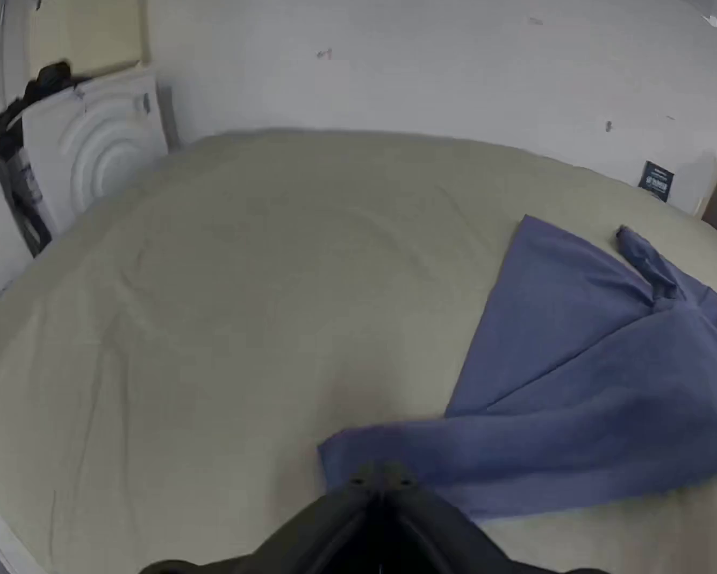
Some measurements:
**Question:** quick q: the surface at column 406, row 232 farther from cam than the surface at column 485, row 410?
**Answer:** Yep

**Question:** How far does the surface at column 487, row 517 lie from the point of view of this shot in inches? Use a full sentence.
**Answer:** From the lens, the surface at column 487, row 517 is about 5.0 in away.

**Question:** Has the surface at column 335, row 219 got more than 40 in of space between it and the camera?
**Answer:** Nope

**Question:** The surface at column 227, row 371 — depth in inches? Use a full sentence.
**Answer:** The photo places the surface at column 227, row 371 at a depth of 8.3 in.

